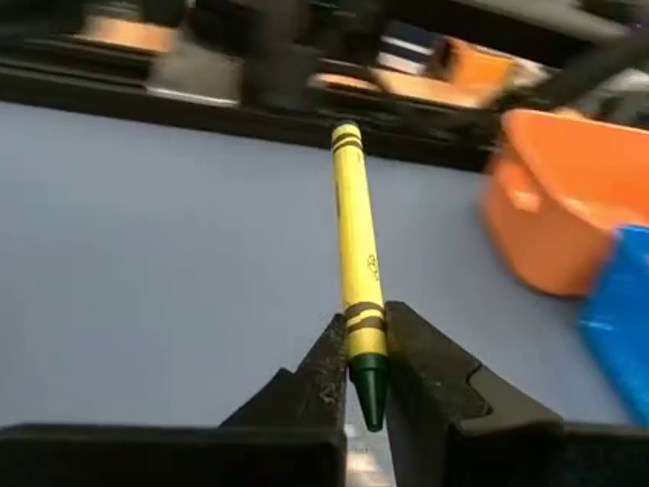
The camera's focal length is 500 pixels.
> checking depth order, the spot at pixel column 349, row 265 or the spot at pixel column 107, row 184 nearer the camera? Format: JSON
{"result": "spot at pixel column 349, row 265"}
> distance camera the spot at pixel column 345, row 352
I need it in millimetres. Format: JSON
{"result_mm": 82}
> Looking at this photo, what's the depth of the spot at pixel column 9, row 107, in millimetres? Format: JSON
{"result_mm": 272}
